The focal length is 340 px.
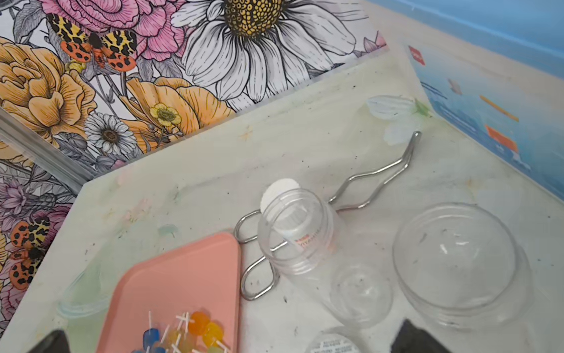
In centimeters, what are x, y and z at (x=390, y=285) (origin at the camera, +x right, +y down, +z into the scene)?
(8.6, 8.3, 30.0)

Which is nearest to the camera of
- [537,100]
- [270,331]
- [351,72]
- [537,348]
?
[537,100]

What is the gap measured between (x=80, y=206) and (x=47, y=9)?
1.343 feet

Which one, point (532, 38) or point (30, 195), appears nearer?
point (532, 38)

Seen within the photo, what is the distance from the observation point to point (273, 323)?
0.334m

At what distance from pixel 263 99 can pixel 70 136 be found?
0.485 meters

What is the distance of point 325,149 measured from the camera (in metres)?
0.428

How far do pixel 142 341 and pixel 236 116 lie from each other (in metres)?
0.347

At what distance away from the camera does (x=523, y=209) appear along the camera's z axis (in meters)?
0.282

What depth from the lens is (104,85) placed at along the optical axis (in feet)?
2.010

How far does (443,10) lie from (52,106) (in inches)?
30.08

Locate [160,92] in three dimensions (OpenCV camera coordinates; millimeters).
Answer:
(-237, -152, 616)

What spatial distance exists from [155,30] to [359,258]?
44.6cm

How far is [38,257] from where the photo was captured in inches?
28.22

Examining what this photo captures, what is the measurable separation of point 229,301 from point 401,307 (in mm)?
173

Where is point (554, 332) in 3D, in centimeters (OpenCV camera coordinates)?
(16.4, 8.7, 23.8)

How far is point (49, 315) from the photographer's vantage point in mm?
546

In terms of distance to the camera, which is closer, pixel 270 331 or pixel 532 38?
pixel 532 38

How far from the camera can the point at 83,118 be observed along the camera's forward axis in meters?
0.684

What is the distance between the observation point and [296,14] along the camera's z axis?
48.3cm

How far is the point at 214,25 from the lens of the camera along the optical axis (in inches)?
19.86

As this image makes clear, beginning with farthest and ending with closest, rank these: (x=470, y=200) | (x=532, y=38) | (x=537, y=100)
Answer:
(x=470, y=200) → (x=537, y=100) → (x=532, y=38)

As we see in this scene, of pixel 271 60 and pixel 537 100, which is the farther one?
pixel 271 60
